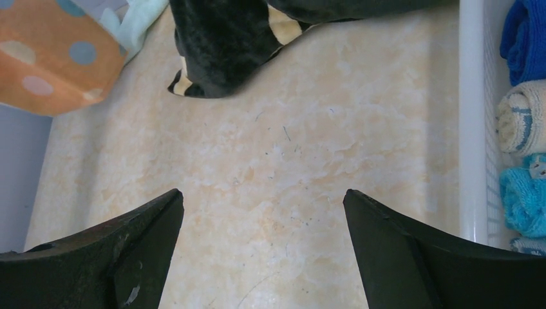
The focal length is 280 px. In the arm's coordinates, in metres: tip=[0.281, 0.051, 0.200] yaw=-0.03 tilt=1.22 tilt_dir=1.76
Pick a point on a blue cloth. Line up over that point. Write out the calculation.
Blue cloth: at (522, 180)
Going straight down, the gripper lands at: (354, 218)
Gap right in the picture ≈ 0.135 m
Gap up in the picture ≈ 0.016 m
Picture right, in the arm's axes = (cos(yaw), sin(yaw)) = (cos(-0.03), sin(-0.03)) = (1.000, -0.030)
Picture up, in the arm's axes = (-sin(yaw), cos(yaw)) = (0.030, 1.000)
Move = gap right × picture right + gap up × picture up = 0.135 × (1.000, -0.030) + 0.016 × (0.030, 1.000) = (0.135, 0.012) m
Goal = tip + move = (0.281, 0.051) + (0.135, 0.012) = (0.416, 0.063) m
Length of the move = √(0.135² + 0.012²) = 0.136 m
Lined up already (within 0.02 m)? 0.136 ≥ 0.02, so no
